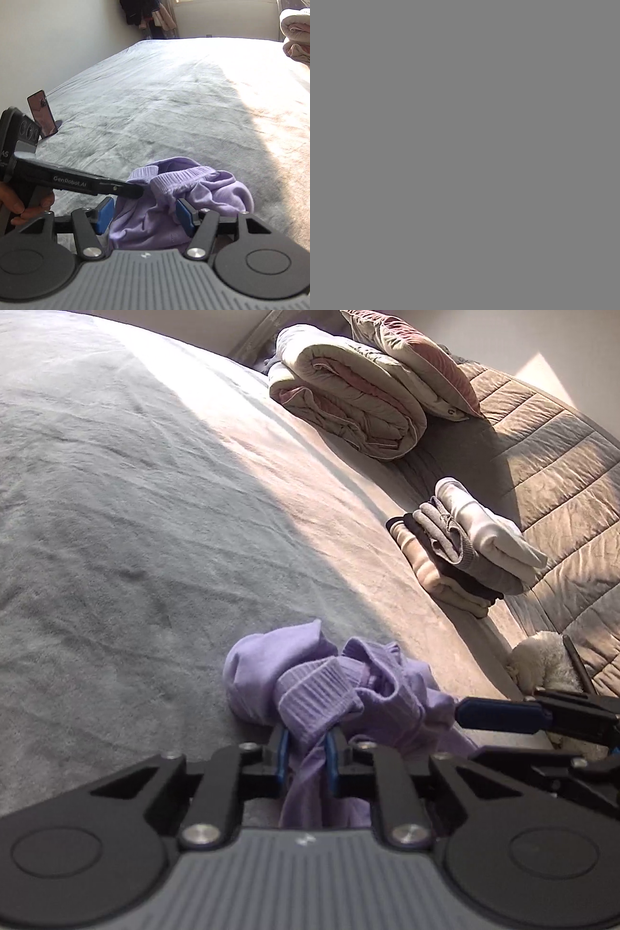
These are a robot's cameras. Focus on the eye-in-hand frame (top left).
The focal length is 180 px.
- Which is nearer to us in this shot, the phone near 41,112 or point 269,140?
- Point 269,140.
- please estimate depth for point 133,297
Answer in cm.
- 3.7 cm.
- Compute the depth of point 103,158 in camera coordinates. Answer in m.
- 0.361 m.
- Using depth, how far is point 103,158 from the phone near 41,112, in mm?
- 351 mm.
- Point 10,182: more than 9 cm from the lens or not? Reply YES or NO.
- YES.
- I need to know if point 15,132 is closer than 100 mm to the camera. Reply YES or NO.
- NO.
